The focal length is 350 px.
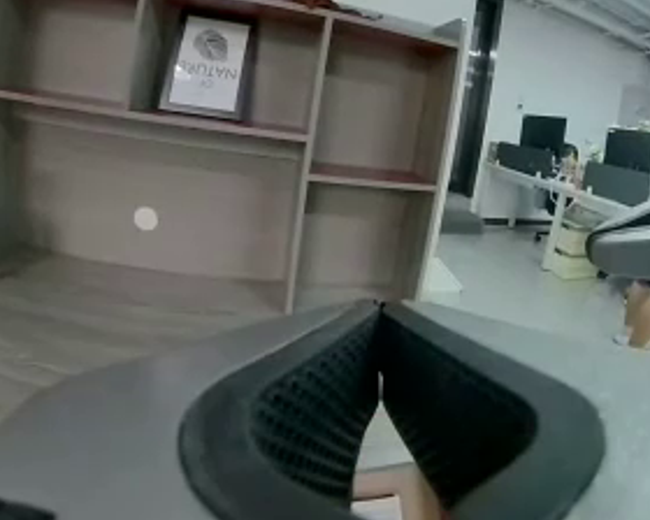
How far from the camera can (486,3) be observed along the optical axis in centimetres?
269.4

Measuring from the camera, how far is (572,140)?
3.464 meters

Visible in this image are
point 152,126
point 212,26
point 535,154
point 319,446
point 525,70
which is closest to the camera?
point 319,446

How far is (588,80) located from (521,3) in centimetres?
136.1

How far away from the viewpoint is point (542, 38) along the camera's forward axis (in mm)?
2888

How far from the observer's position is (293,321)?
10.8 cm

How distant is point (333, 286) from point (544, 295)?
7.152 feet

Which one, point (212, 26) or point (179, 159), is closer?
point (212, 26)

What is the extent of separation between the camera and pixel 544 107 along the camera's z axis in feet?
10.675

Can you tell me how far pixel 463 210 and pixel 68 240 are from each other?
3.406 m

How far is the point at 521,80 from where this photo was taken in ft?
10.142

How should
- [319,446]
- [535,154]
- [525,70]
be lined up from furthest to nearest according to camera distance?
[525,70] > [535,154] > [319,446]

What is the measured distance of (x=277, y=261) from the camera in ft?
2.539

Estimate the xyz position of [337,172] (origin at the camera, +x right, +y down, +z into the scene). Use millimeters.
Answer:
(22, -155, 622)

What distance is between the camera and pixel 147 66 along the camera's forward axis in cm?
50.8

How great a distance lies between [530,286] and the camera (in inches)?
96.13

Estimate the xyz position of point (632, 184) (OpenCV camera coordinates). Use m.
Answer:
(2.011, -0.346, 1.784)

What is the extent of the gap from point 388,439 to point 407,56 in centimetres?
66.2

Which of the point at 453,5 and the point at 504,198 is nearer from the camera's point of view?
the point at 453,5

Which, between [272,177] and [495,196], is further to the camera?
[495,196]

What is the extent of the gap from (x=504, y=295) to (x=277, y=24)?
2322 mm

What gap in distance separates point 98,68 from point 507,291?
8.430 ft

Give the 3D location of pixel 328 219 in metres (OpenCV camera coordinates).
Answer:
(0.007, -0.084, 0.749)
